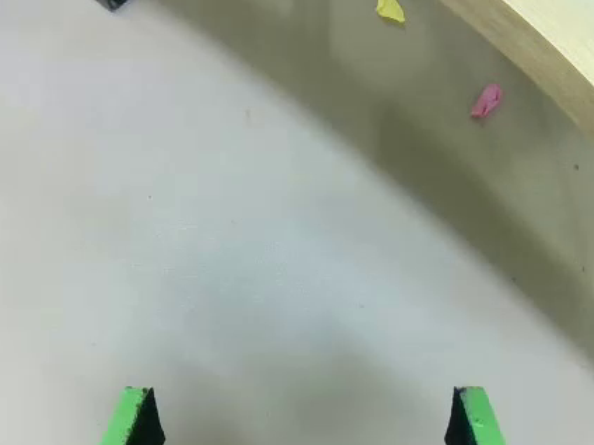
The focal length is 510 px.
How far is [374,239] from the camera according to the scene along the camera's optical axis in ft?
0.83

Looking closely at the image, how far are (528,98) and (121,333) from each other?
263 millimetres

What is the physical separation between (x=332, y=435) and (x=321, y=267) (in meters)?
0.08

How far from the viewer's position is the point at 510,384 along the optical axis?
0.822 feet

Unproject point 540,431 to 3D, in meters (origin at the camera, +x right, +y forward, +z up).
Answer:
(0.140, 0.249, -0.116)

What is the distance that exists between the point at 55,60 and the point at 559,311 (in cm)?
31.3

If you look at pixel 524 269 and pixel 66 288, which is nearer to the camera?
pixel 66 288

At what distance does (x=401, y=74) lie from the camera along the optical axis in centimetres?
26.8

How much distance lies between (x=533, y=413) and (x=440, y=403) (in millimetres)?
61

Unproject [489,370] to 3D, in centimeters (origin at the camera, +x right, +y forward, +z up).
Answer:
(10.4, 25.0, -7.7)

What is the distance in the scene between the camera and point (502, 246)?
10.28 inches

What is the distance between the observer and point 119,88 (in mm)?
247

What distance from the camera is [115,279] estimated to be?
23.2cm

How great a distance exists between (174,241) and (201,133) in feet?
0.18

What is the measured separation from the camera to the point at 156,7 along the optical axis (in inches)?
10.08

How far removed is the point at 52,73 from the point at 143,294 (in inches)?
5.11

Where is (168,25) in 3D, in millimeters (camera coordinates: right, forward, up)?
(-68, 255, 108)

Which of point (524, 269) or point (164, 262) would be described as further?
point (524, 269)

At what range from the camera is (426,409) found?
0.24 meters

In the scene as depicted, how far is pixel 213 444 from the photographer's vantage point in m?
0.23
